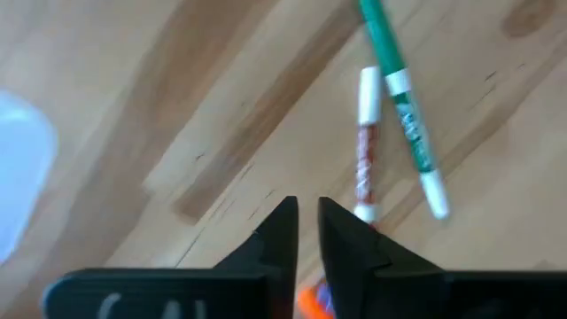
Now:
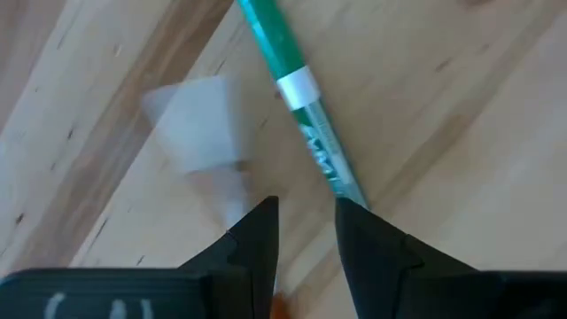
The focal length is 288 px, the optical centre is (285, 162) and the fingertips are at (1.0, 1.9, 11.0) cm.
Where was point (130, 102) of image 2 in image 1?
[281, 88]
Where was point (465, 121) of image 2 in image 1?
[504, 117]
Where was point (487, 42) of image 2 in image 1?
[524, 61]
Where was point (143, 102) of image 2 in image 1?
[290, 88]
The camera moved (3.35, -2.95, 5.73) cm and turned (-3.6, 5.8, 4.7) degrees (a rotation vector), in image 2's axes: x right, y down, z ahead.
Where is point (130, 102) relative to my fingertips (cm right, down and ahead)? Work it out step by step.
Same point in image 1: (281, 88)
Lens distortion: small
With the camera's turn undone = (281, 88) rotated by (3.6, -5.8, -4.7) degrees = (244, 70)
Disparity in x = 244 - 130 = 114 px
Pixels from centre = 244 - 285 = -41 px
Depth = (focal length × move right - pixels from centre × move ahead) / disparity = (288 × 3.35 - (-41) × 5.73) / 114 = (964.8 - (-234.93)) / 114 = 1199.73 / 114 = 10.5 cm
Right of the camera = (x - centre x) × depth / focal length = (130 - 285) × 10.5 / 288 = -5.7 cm
Down from the camera = (y - centre y) × depth / focal length = (102 - 162) × 10.5 / 288 = -2.2 cm
From the fingertips = (right, down, depth) - fingertips = (-5.7, -2.2, 10.5) - (1.0, 1.9, 11.0) = (-6.7, -4.1, -0.5) cm
Would closing now pinch that exact spot? no
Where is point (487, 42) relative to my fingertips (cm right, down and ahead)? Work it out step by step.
Same point in image 1: (524, 61)
Lens distortion: small, but the shift is too small to rely on once the turn is undone
Depth by eye ≈ 10.0 cm
Right of the camera = (x - centre x) × depth / focal length = (487 - 285) × 10.0 / 288 = 7.0 cm
Down from the camera = (y - centre y) × depth / focal length = (42 - 162) × 10.0 / 288 = -4.2 cm
From the fingertips = (right, down, depth) - fingertips = (7.0, -4.2, 10.0) - (1.0, 1.9, 11.0) = (6.0, -6.1, -1.0) cm
Would closing now pinch that exact spot? no
